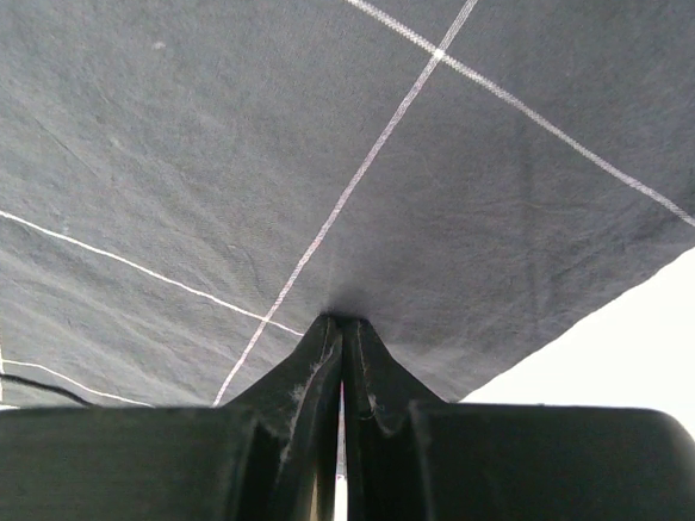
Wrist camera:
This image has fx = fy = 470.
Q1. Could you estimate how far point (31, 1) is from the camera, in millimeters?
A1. I'd estimate 98 millimeters.

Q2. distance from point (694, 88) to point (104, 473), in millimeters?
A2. Straight line: 118 millimeters.

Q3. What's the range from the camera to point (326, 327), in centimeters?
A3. Estimated at 12.5 centimeters.

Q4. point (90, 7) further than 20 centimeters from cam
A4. No.

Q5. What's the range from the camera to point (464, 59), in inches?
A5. 3.7 inches, roughly.

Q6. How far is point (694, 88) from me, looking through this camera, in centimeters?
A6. Estimated at 9.5 centimeters.

